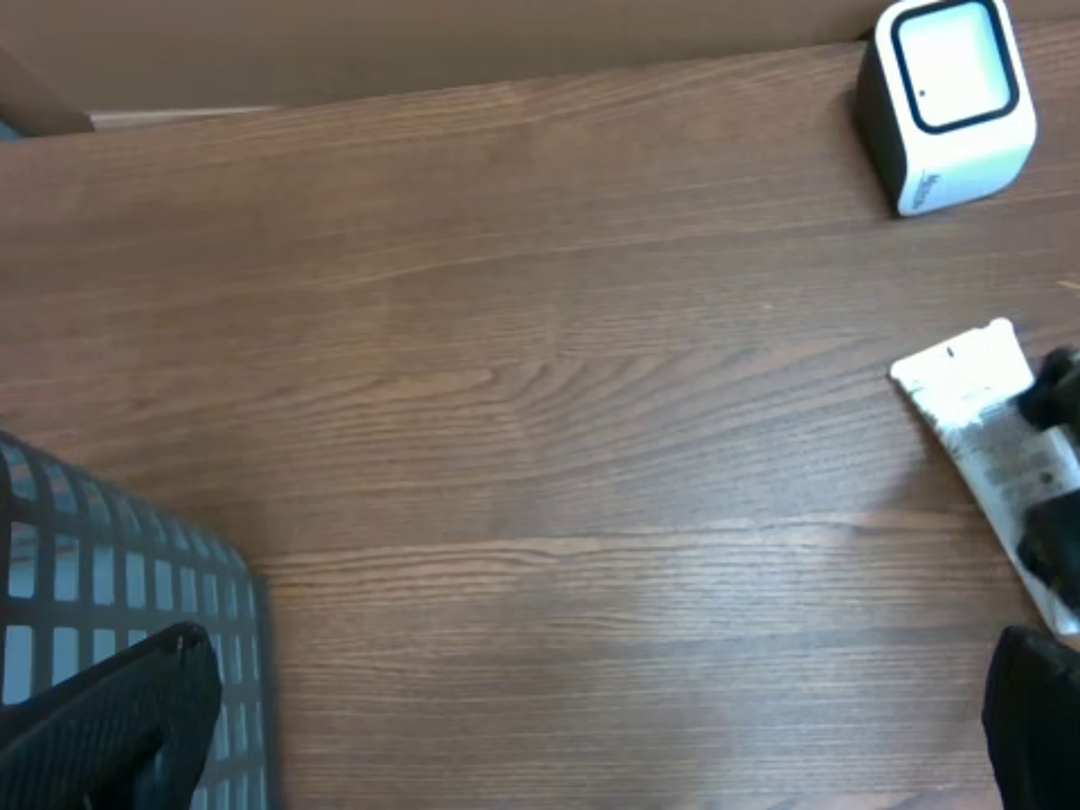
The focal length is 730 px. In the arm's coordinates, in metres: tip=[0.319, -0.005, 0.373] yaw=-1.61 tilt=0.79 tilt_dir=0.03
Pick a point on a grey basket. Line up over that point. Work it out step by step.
Grey basket: pixel (64, 570)
Going straight down, the gripper lands at: (634, 660)
Offset right in the image: about -0.222 m
Offset up in the image: about 0.032 m
Image right, in the arm's axes = (cos(yaw), sin(yaw)) = (cos(-1.61), sin(-1.61)) = (-0.039, -0.999)
Image up, in the arm's axes = (-sin(yaw), cos(yaw)) = (0.999, -0.039)
Move = offset right * image right + offset up * image up = -0.222 * (-0.039, -0.999) + 0.032 * (0.999, -0.039) = (0.041, 0.221) m
New position = tip + move = (0.319, -0.005) + (0.041, 0.221) = (0.360, 0.216) m
Distance to move = sqrt(0.041^2 + 0.221^2) = 0.225 m
Lined up already (within 0.02 m)? 0.225 >= 0.02, so no
